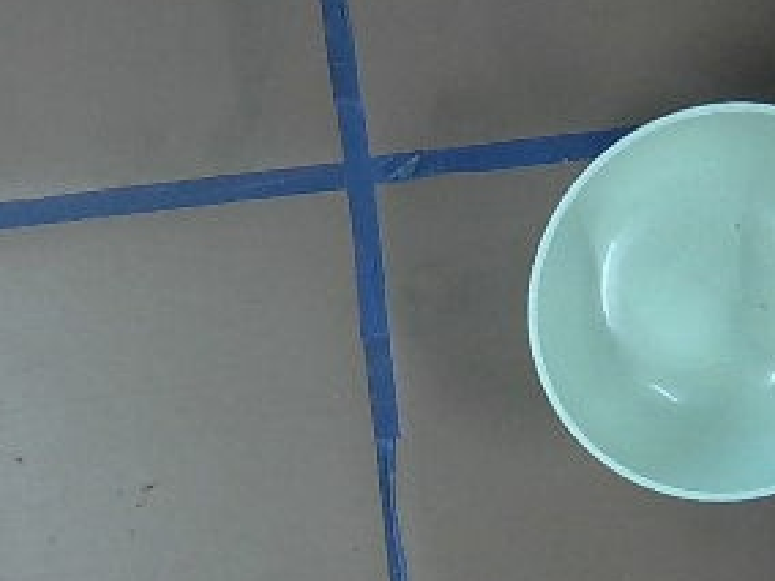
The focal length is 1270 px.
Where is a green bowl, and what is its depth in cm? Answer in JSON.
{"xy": [732, 298], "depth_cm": 47.7}
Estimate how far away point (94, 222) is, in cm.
47.1
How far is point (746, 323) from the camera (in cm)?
47.8
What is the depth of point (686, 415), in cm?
47.2
